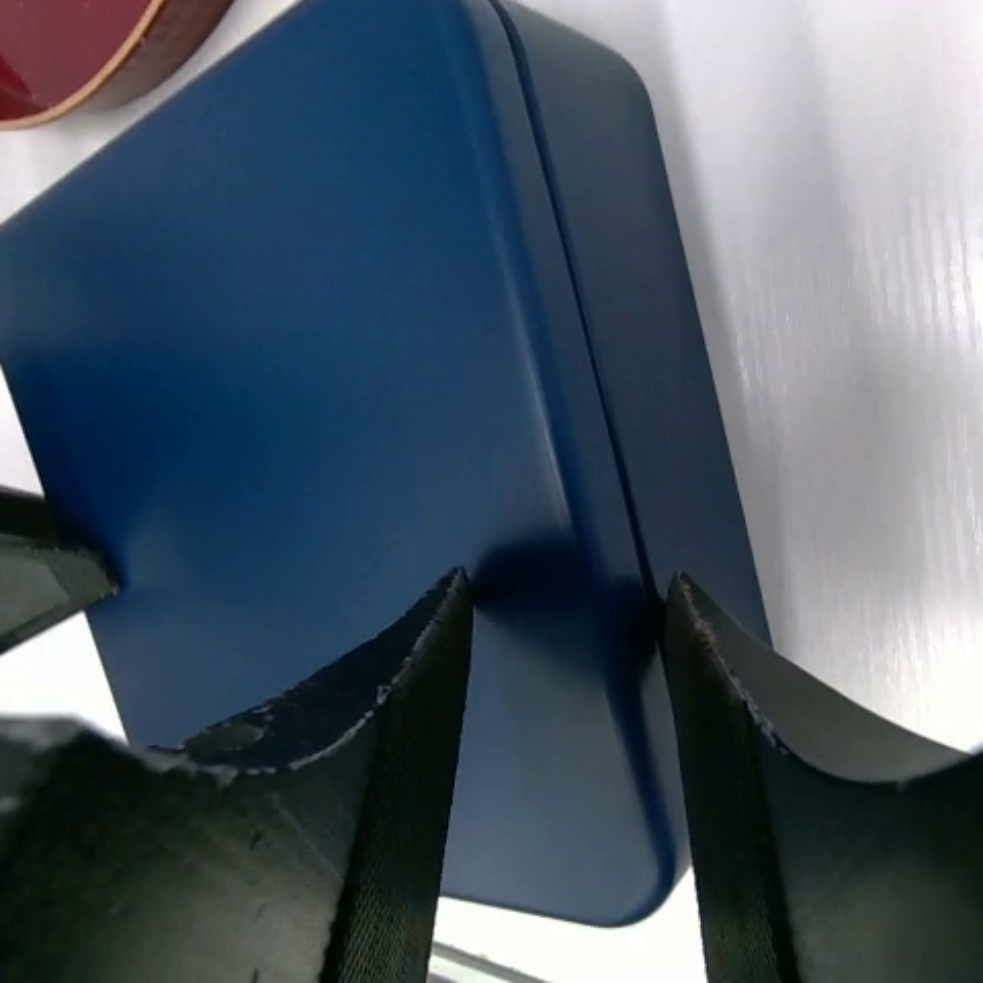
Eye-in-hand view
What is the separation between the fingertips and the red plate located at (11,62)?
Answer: 306 mm
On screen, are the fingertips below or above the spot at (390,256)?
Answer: below
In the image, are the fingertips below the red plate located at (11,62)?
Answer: yes
